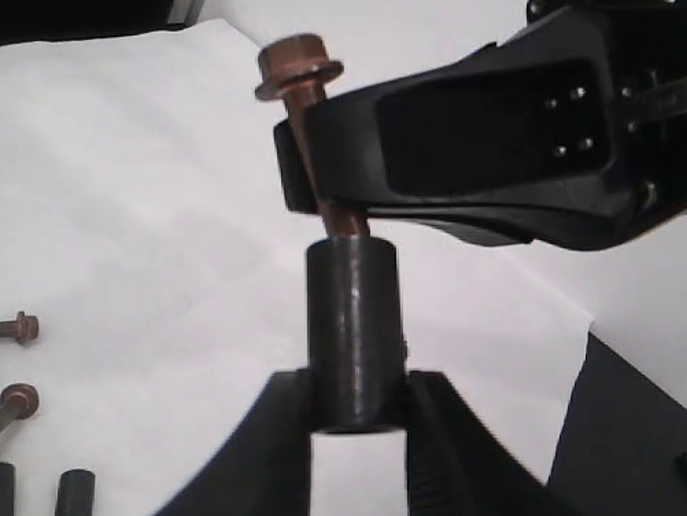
(1) What's the length of the vector from point [257, 309] to point [646, 103]?
Options: 10.3 cm | 41.9 cm | 20.7 cm | 5.1 cm
Solution: 41.9 cm
(2) How far away does point [403, 184] sit from the point where this was shot?
Options: 14.9 cm | 29.1 cm
Solution: 14.9 cm
(3) Which object lies further away from the lens, point [257, 309] or point [365, 173]?
Options: point [365, 173] | point [257, 309]
Solution: point [257, 309]
(4) Estimate the true distance between point [465, 103] and point [554, 465].
Options: 73.7 cm | 108.8 cm | 50.0 cm
Solution: 50.0 cm
(5) How far is point [465, 103] from where the picture was taken?
Options: 31.6 cm | 15.6 cm
Solution: 15.6 cm
(6) Need depth of point [564, 22] from the camera.
Options: 26.1 cm | 15.9 cm
Solution: 15.9 cm
(7) Does point [646, 103] appear deeper in the image than point [554, 465]?
Options: No | Yes
Solution: No
